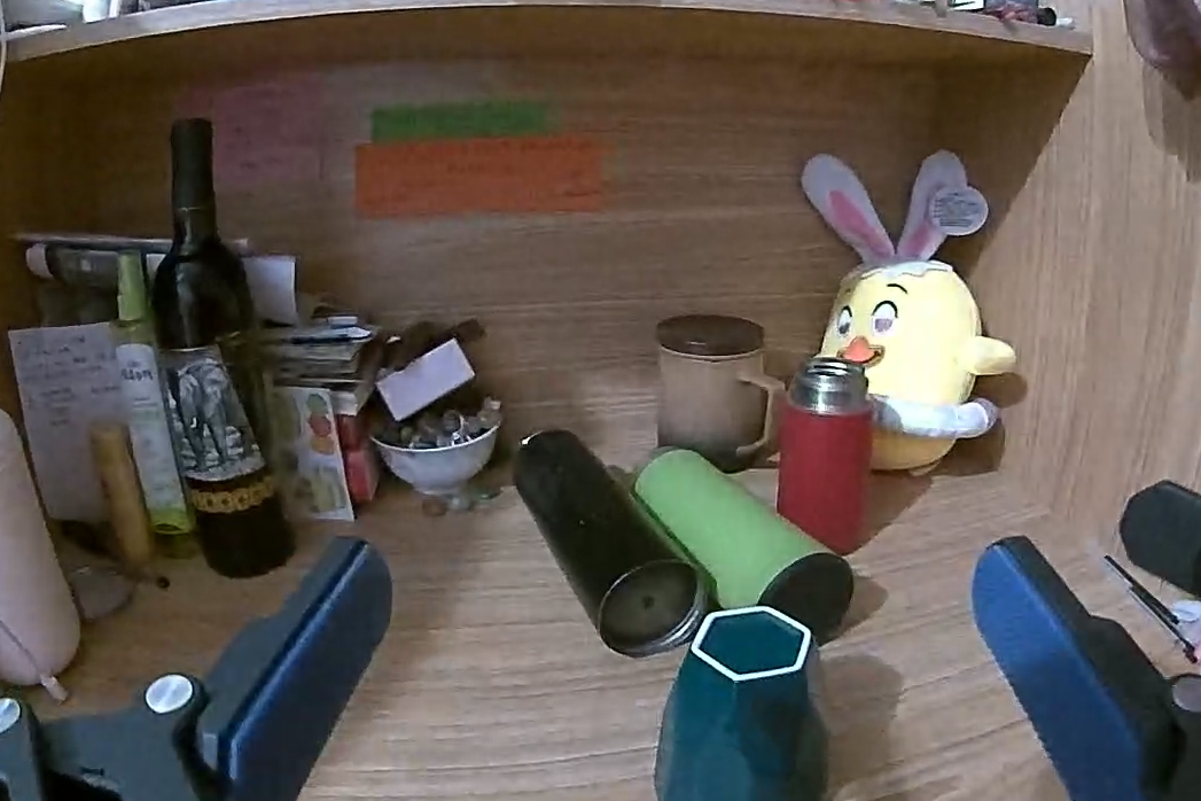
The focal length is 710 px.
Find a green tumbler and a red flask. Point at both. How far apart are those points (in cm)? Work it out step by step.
Green tumbler: pixel (756, 557), depth ~ 35.9 cm
Red flask: pixel (827, 422), depth ~ 43.0 cm
Offset across the image ~ 8.1 cm
Depth offset = 43.0 - 35.9 = 7.1 cm
Distance = sqrt(offset across the image**2 + depth offset**2) = sqrt(8.1**2 + 7.1**2) = 10.8 cm
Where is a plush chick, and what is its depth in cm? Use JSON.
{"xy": [910, 324], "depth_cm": 53.5}
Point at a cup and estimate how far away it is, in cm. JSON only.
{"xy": [743, 744], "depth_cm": 22.7}
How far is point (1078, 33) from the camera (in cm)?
41.4
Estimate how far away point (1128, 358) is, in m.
0.42
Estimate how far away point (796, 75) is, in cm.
59.5
